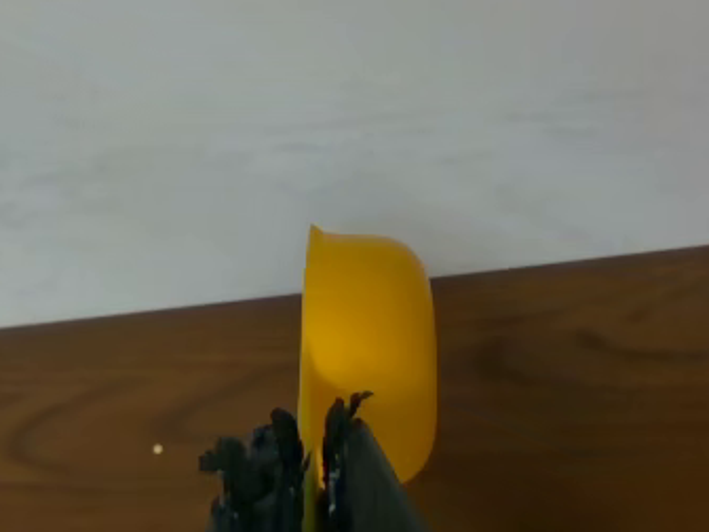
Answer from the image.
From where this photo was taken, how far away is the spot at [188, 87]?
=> Roughly 16.0 in.
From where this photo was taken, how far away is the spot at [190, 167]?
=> Roughly 17.6 in.
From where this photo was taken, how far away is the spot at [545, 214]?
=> Roughly 20.3 in.
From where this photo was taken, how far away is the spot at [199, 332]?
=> Roughly 20.6 in.
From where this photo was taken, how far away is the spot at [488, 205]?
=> Roughly 19.8 in.
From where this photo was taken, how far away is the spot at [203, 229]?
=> Roughly 19.1 in.
